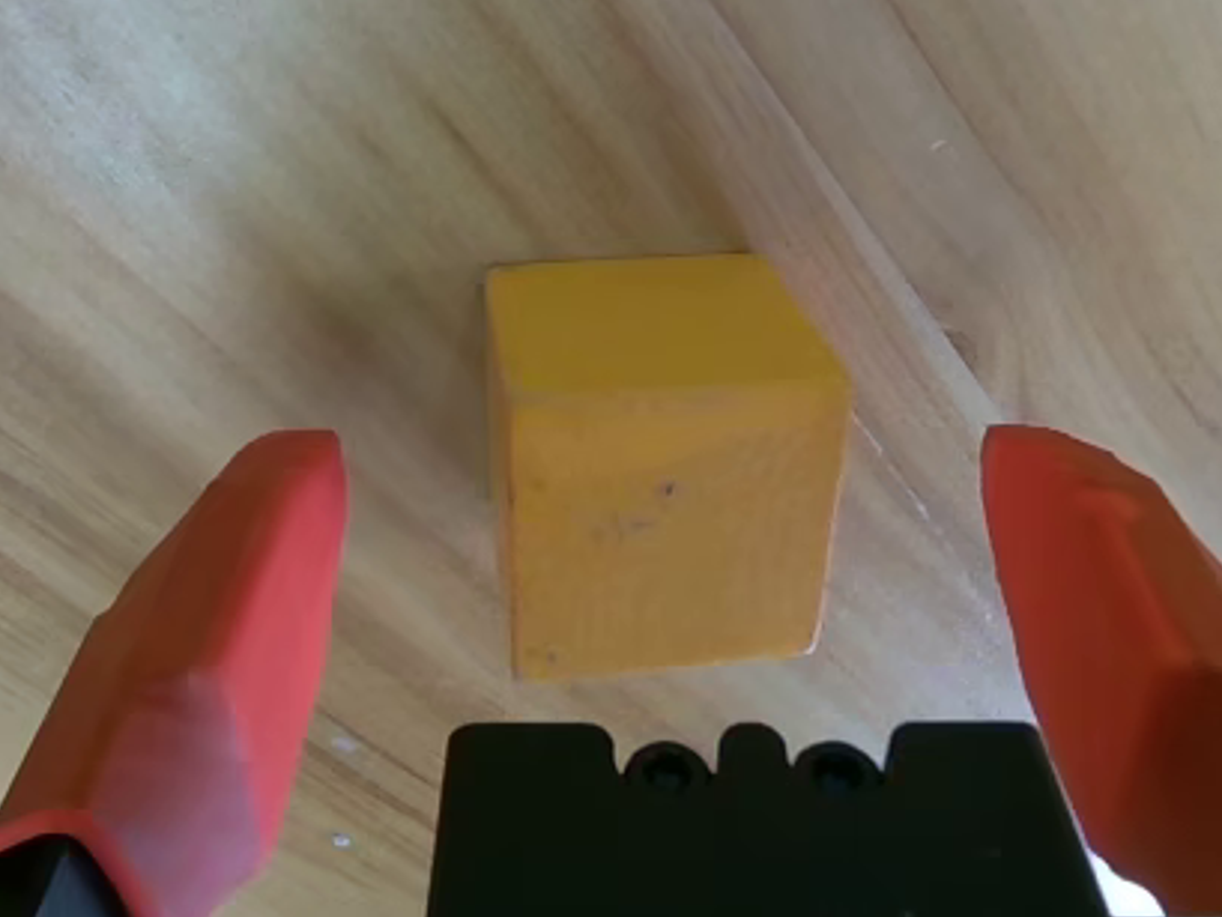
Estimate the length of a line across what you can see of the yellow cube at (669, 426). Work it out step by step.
True size ~ 5.3 cm
Edges: (662, 257), (680, 663)
Apparent size = sqrt((680 - 662)**2 + (663 - 257)**2) = 406 px
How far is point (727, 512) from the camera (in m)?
0.14
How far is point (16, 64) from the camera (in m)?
0.14
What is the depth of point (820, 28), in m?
0.15
